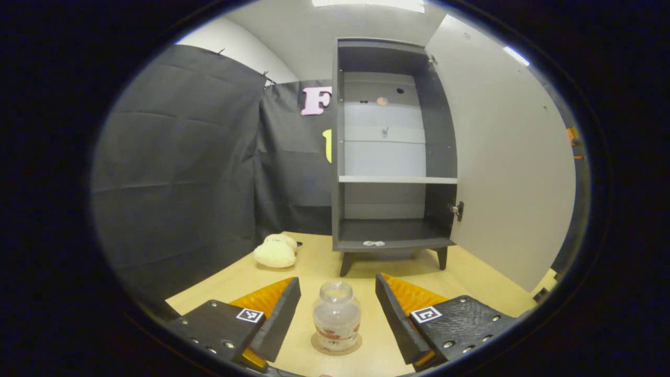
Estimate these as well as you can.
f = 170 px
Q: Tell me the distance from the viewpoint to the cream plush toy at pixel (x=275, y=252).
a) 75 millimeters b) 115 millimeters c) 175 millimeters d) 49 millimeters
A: b)
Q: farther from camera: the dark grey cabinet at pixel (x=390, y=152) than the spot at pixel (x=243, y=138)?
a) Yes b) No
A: b)
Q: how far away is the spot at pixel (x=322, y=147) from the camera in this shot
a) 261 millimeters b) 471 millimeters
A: a)
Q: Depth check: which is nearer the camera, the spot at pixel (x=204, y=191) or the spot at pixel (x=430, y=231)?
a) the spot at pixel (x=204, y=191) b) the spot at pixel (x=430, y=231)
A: b)
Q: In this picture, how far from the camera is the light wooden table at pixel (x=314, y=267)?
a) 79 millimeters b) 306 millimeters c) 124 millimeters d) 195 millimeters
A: c)
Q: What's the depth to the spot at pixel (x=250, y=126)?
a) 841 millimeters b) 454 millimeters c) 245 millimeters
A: c)
